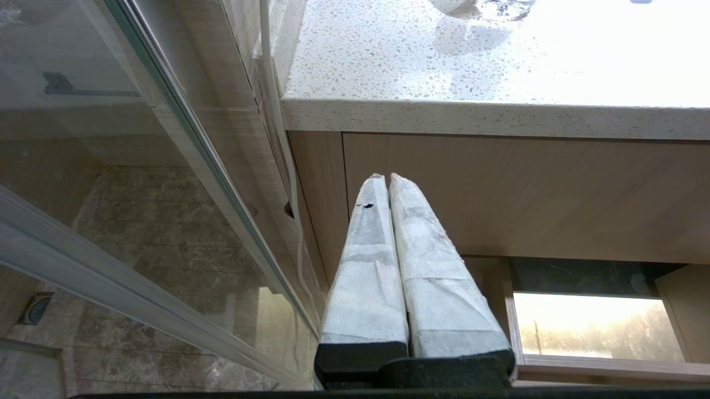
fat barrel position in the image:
no fat barrel visible
